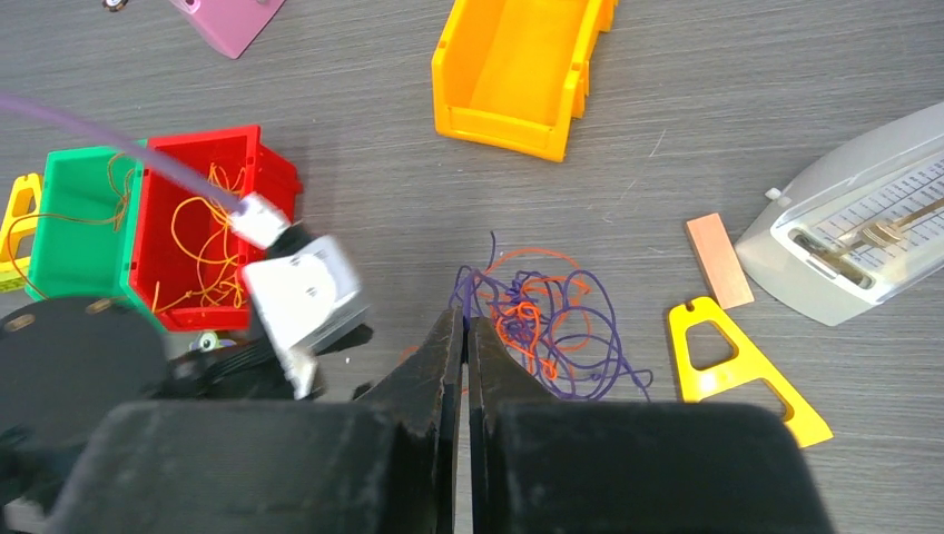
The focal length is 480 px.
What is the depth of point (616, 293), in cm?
40.3
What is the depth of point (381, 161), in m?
0.478
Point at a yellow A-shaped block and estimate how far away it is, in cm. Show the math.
Location: (28, 184)
Edge pixels: (5, 291), (29, 174)
Size in pixels = sqrt((29 - 5)^2 + (291 - 174)^2) = 119 px
True size: about 14.0 cm
Distance = focal length * true size / size in pixels = 480 * 14.0 / 119 = 56.5 cm
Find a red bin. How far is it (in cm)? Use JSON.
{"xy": [185, 278], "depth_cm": 47.3}
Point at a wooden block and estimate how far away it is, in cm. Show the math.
Location: (709, 239)
Edge pixels: (700, 217), (736, 305)
Size in pixels = sqrt((736 - 700)^2 + (305 - 217)^2) = 95 px
True size: about 7.4 cm
Distance = focal length * true size / size in pixels = 480 * 7.4 / 95 = 37.4 cm
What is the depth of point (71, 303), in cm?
17.8
